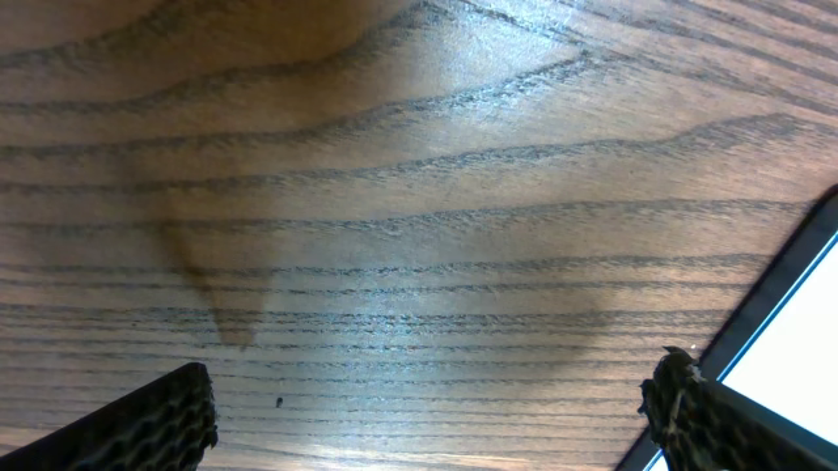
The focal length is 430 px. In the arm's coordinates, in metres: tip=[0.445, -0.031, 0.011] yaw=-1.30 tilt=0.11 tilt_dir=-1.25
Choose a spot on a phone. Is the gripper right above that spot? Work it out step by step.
Phone: pixel (769, 353)
Spot straight below the gripper: (409, 335)
Offset right in the picture ≈ 0.106 m
Offset up in the picture ≈ -0.012 m
Picture right, in the arm's axes = (cos(yaw), sin(yaw)) = (cos(-1.30), sin(-1.30)) = (0.267, -0.964)
Picture up, in the arm's axes = (-sin(yaw), cos(yaw)) = (0.964, 0.267)
Move = offset right × picture right + offset up × picture up = 0.106 × (0.267, -0.964) + (-0.012) × (0.964, 0.267) = (0.017, -0.105) m
Target = tip + move = (0.445, -0.031) + (0.017, -0.105) = (0.462, -0.136) m
Distance to move = √(0.017² + (-0.105)²) = 0.106 m
Lined up (within 0.02 m)? 0.106 ≥ 0.02, so no
